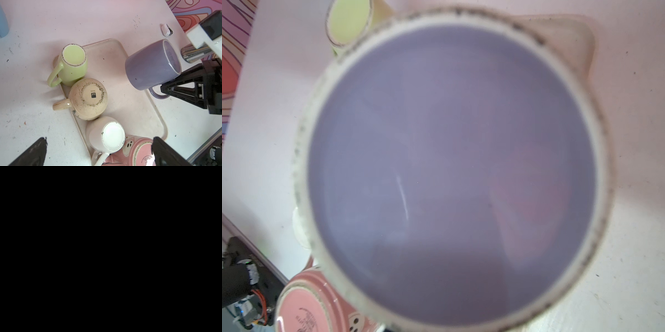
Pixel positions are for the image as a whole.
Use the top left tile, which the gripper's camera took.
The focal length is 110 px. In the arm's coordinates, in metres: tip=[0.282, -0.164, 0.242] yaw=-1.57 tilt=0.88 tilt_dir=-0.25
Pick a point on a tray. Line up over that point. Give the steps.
Tray: at (160, 121)
Where the gripper would land: (74, 133)
Offset right in the picture: about 0.296 m
Offset up in the picture: about 0.032 m
Picture right, in the arm's axes = (cos(yaw), sin(yaw)) = (cos(-1.57), sin(-1.57)) = (0.001, -1.000)
Picture up, in the arm's axes = (-sin(yaw), cos(yaw)) = (1.000, 0.001)
Move = offset right * picture right + offset up * picture up = 0.296 * (0.001, -1.000) + 0.032 * (1.000, 0.001) = (0.032, -0.296) m
New position = tip + move = (0.282, -0.164) + (0.032, -0.296) = (0.314, -0.460) m
Length of the move = sqrt(0.032^2 + (-0.296)^2) = 0.298 m
Already lined up (within 0.02 m)? 0.298 >= 0.02, so no
